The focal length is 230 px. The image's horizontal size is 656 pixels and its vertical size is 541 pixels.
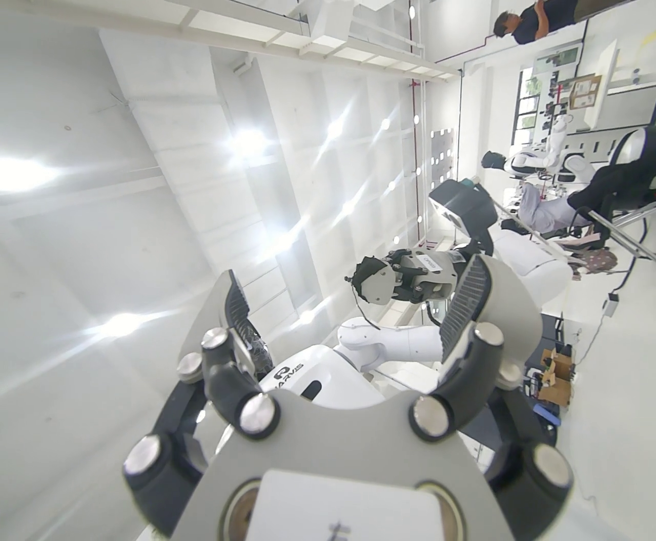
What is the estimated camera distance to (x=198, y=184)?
3350 mm

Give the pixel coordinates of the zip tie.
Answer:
[356, 302]

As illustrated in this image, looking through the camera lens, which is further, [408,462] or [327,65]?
[327,65]

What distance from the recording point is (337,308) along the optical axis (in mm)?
5749

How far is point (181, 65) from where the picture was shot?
2.980 meters

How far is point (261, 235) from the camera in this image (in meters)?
4.225

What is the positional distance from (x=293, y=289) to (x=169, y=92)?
12.855 feet

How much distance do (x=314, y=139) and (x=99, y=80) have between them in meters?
2.966

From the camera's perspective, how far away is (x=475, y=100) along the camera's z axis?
5666 mm

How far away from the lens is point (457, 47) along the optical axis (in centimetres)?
564.3

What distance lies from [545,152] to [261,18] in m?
4.039

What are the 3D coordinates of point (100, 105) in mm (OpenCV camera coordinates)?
(-2821, -1677, 2594)

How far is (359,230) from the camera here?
594.6 centimetres

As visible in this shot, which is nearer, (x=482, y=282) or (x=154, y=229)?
(x=482, y=282)

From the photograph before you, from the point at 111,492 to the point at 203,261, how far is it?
382.7cm

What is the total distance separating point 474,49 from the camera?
544.4 centimetres

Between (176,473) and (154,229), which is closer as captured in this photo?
(176,473)

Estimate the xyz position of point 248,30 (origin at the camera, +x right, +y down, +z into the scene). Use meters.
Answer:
(-1.431, -3.199, 3.287)
